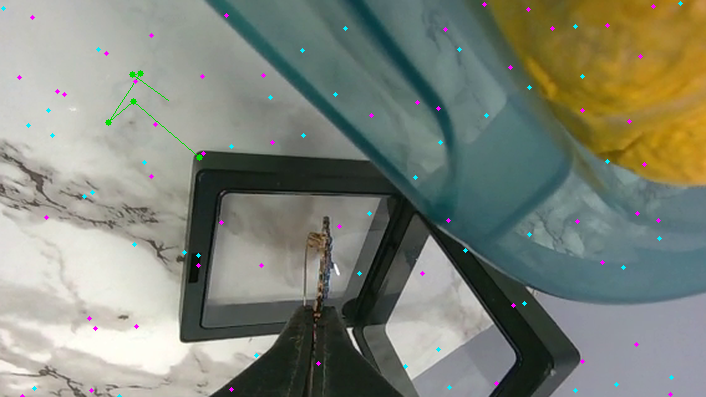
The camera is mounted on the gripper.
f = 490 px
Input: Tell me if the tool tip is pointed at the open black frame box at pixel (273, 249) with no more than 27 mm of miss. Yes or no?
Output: Yes
